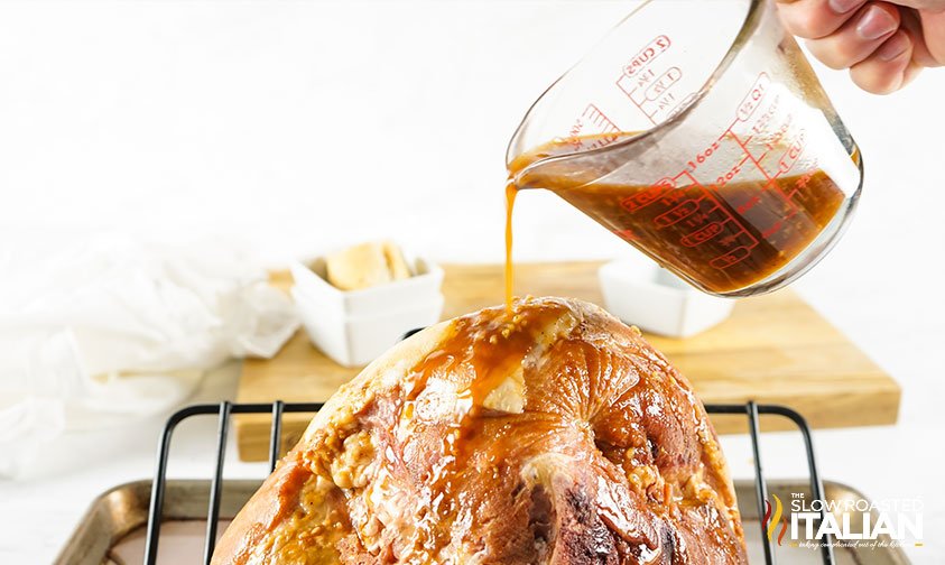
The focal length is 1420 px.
[request] how long is the wooden cutting board actually, not in the image
[reply] Approx. 38.9 cm
[request] how long is the white ceramic dish seen at (364, 311) actually, not in the image
[reply] Approx. 8.6 cm
[request] Camera distance of the wooden cutting board?
[reply] Approx. 87.9 cm
